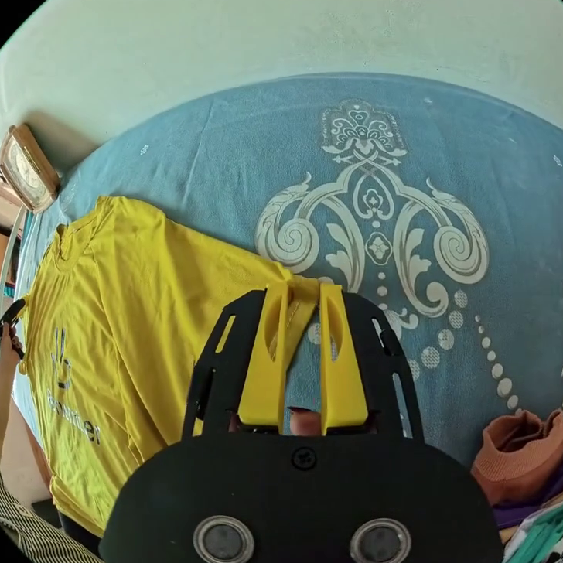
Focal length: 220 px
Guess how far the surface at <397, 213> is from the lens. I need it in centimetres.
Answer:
Approx. 22.4 centimetres.
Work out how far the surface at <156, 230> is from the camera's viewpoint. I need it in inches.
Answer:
Approx. 12.1 inches.
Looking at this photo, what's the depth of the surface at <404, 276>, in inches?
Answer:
Approx. 8.1 inches.
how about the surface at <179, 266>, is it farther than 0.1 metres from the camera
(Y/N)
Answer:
Y.
